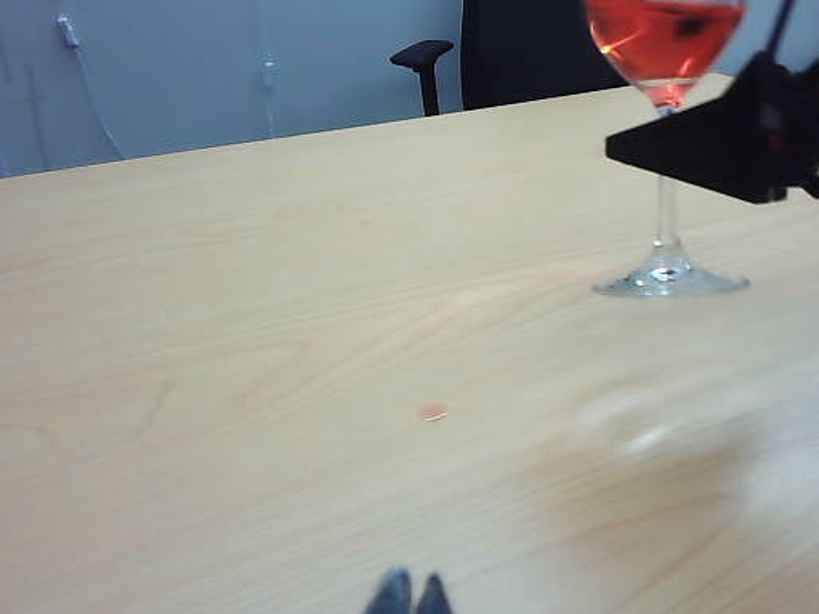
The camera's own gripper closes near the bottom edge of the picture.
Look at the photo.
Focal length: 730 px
1. Across and up/down, how far is the goblet @ 667,20 from where the TCP is pointing? Answer in cm. Number only. Use signs: + is right and down.
8.2, -3.7
2. In the direction the gripper is pointing, how far off is the goblet @ 667,20? Answer in cm. Number only.
26.1
